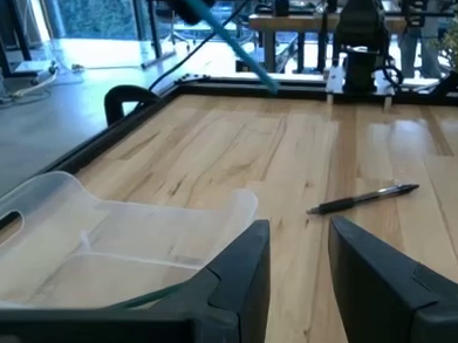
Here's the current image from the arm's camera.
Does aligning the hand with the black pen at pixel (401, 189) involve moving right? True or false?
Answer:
True
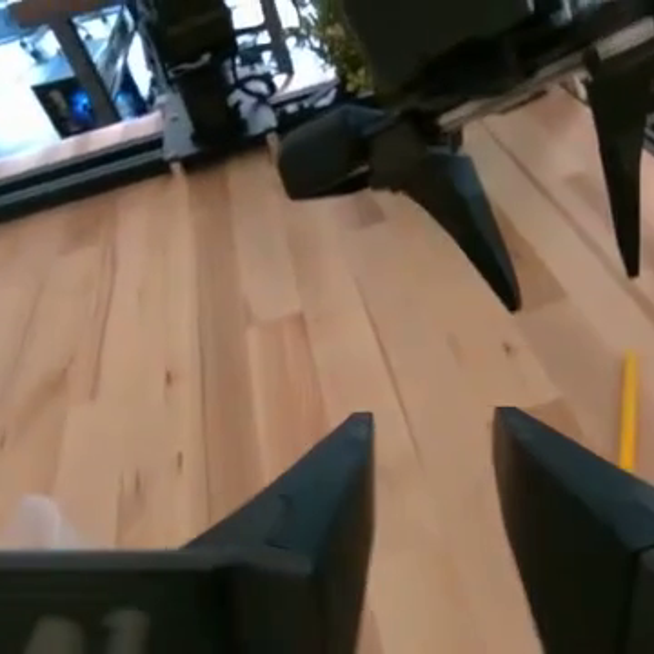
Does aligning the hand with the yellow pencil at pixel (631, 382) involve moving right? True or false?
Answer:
True
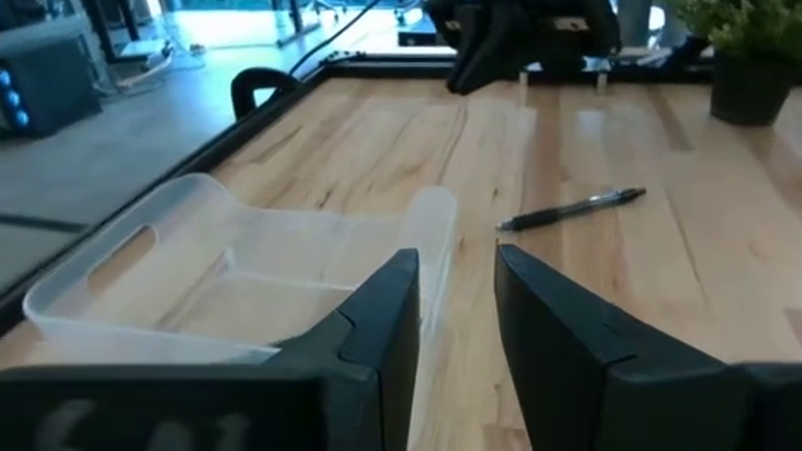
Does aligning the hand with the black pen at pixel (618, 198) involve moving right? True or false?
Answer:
True
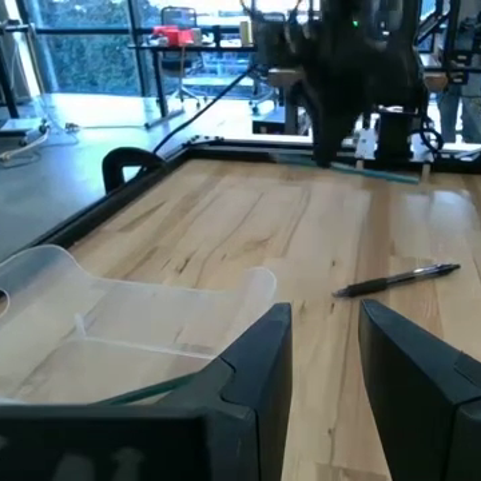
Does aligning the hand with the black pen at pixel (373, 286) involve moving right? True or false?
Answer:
True
